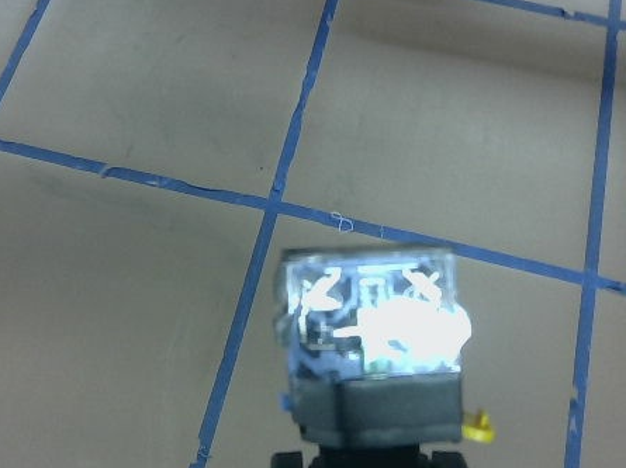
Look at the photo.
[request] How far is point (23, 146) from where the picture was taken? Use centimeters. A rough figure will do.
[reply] 51 cm.
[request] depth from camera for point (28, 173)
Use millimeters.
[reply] 500 mm.
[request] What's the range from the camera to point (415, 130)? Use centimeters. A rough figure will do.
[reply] 52 cm.
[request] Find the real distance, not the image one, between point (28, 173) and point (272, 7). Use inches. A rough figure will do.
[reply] 10 in.
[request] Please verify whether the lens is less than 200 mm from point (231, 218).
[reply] Nope.
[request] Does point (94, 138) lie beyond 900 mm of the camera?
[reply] Nope.
